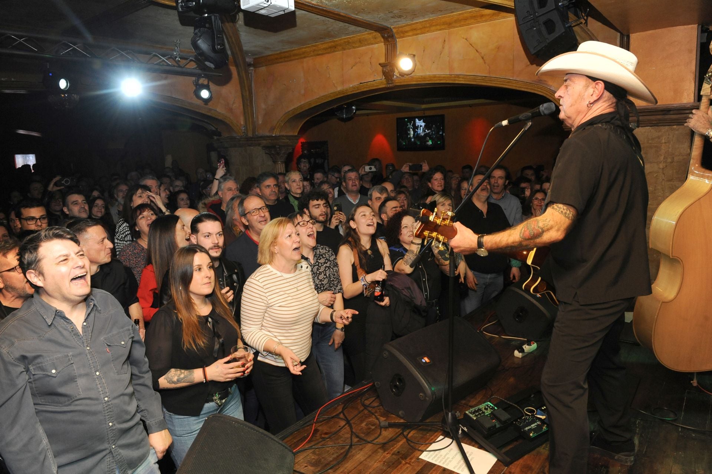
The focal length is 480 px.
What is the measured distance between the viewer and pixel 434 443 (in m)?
2.35

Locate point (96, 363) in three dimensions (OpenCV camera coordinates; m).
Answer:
(-0.93, 0.46, 1.74)

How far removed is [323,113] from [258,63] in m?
4.40

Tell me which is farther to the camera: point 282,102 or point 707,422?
point 282,102

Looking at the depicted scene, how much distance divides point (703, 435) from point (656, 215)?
114 centimetres

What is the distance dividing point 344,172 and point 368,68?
147 cm

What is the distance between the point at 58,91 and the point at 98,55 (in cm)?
68

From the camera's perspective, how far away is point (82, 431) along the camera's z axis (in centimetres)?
169

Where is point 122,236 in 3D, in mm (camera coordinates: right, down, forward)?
(-1890, -1, 3908)

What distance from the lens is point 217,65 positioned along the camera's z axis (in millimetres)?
5176

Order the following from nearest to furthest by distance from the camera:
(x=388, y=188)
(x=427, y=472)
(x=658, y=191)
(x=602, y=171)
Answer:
(x=602, y=171)
(x=427, y=472)
(x=658, y=191)
(x=388, y=188)

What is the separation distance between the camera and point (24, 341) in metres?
1.59

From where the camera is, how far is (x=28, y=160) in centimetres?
1284

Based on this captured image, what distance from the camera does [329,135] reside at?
13461 mm

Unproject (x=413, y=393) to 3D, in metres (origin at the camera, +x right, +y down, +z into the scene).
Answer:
(0.29, 0.80, 2.47)

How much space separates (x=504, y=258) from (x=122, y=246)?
10.5 feet

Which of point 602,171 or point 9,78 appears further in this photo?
point 9,78

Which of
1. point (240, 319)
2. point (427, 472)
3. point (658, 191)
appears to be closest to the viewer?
point (427, 472)

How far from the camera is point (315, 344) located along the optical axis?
3.16 m

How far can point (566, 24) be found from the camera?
3842 millimetres

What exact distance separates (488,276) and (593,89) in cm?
260

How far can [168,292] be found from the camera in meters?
2.42

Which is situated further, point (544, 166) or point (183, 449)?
point (544, 166)
